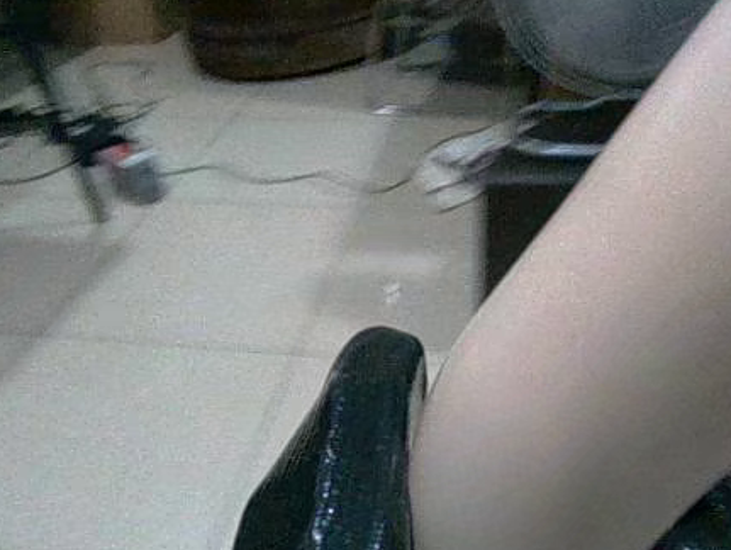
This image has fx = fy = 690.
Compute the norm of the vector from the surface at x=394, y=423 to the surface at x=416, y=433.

~0.1 inches

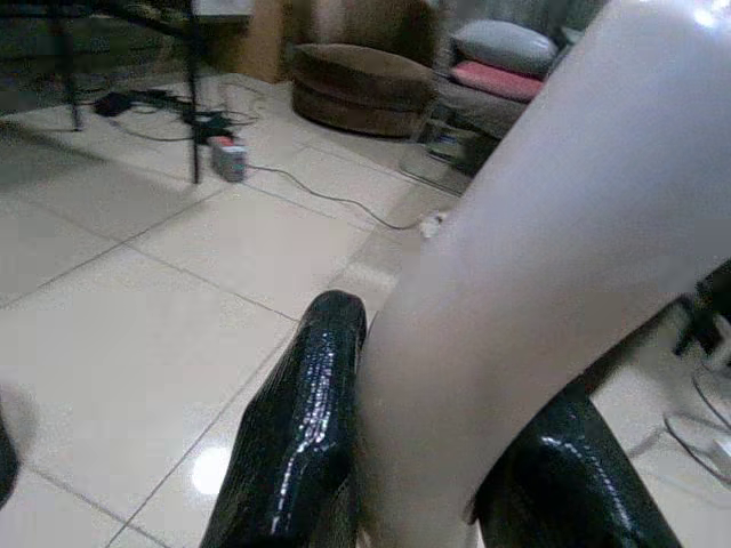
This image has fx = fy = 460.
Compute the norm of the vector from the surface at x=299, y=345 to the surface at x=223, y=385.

~34.0 inches

